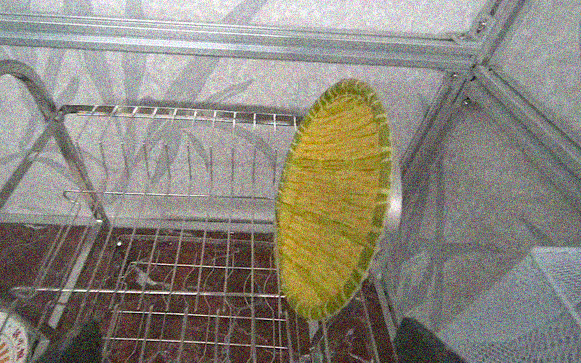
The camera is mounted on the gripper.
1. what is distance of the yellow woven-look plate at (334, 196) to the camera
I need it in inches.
10.1 inches
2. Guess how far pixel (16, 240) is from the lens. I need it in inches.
20.8 inches
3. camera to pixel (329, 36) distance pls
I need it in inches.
14.6 inches
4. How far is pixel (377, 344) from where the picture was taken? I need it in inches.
21.5 inches
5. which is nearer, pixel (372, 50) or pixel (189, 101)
pixel (372, 50)
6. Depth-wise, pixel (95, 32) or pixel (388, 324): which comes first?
pixel (95, 32)
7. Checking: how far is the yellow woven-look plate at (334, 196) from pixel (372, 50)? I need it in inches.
8.7 inches
